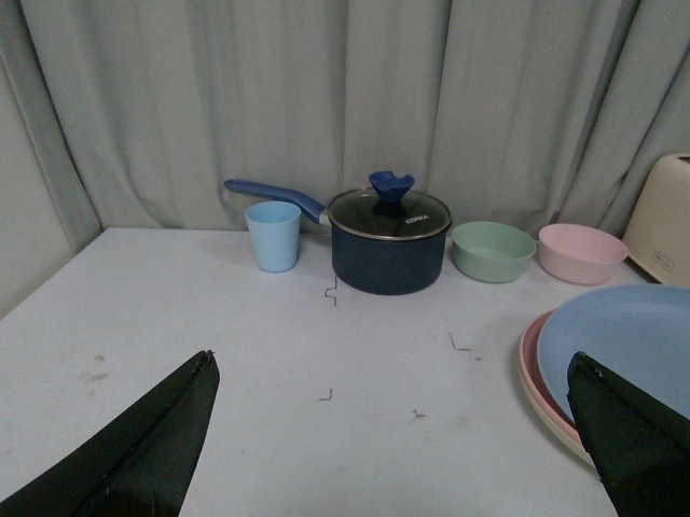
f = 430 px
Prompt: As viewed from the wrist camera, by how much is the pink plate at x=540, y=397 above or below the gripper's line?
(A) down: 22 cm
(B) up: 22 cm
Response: A

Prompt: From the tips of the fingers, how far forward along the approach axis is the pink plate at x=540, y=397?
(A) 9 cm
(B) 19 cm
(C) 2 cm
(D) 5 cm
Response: B

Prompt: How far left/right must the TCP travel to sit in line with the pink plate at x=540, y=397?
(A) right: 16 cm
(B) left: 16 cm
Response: A

